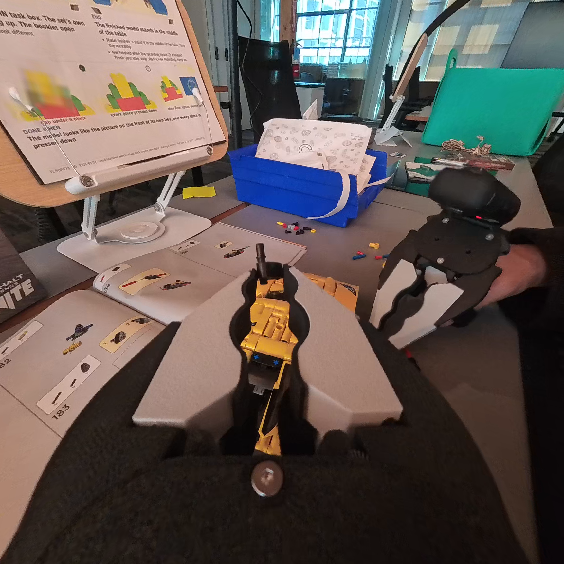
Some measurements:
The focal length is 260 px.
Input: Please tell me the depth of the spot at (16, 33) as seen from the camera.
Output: about 26.2 cm
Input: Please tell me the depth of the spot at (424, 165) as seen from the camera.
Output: about 89.9 cm
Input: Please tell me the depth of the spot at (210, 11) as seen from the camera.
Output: about 398.1 cm
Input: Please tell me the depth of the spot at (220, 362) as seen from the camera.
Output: about 7.7 cm
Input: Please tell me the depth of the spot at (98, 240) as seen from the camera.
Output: about 44.1 cm
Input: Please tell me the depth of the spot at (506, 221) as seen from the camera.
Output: about 24.4 cm
